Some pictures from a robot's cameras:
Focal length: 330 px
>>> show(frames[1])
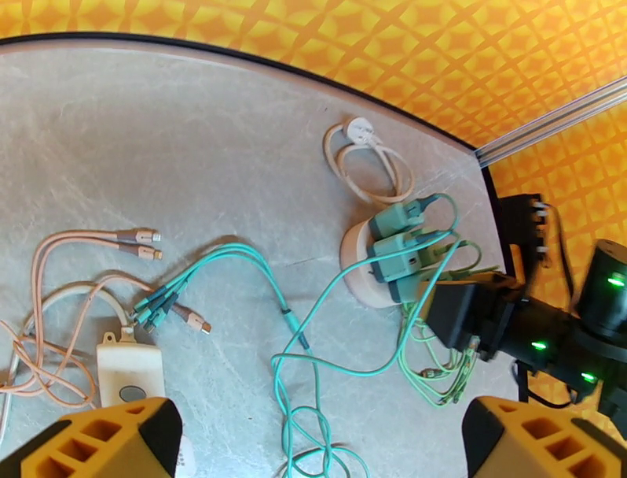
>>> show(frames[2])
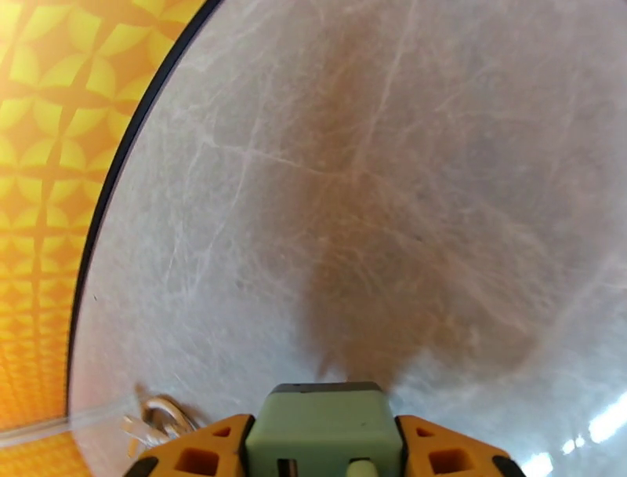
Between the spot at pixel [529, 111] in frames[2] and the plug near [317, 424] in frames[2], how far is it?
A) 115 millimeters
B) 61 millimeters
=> A
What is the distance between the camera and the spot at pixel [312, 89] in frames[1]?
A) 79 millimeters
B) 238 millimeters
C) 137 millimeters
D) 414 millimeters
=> D
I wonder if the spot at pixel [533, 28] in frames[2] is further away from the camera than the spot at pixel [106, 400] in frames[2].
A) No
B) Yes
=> A
